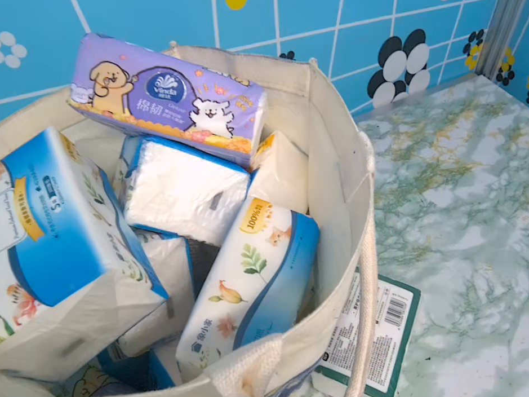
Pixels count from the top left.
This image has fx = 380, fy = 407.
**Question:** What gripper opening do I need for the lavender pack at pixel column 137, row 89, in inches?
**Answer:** Something like 2 in.

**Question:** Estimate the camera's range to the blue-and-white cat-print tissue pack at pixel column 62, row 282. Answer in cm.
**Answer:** 21 cm.

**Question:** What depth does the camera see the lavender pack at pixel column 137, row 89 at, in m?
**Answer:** I'd estimate 0.27 m.

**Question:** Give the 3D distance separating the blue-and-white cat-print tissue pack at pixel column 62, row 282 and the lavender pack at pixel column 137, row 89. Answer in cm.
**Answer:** About 14 cm, straight-line.

